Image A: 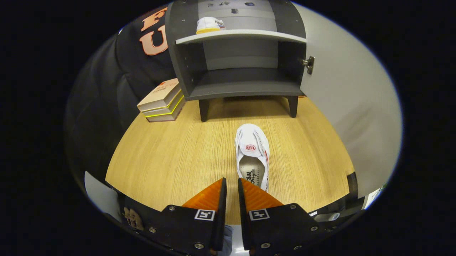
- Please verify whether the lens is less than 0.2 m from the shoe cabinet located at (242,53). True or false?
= False.
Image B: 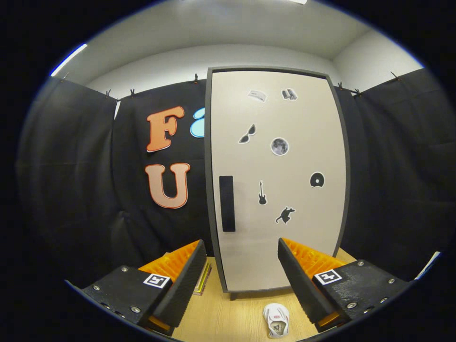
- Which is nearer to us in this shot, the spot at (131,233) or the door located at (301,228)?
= door located at (301,228)
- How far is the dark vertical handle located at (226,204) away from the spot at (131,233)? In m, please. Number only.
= 0.977
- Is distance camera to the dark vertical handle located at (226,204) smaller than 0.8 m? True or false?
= True.
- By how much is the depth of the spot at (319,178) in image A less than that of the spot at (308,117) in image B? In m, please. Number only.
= 0.130
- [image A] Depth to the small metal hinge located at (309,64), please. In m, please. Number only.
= 0.184
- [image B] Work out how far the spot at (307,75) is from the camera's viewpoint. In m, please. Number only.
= 0.322
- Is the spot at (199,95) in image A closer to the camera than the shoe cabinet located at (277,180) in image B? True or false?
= True.
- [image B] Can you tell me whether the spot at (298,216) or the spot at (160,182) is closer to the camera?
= spot at (298,216)
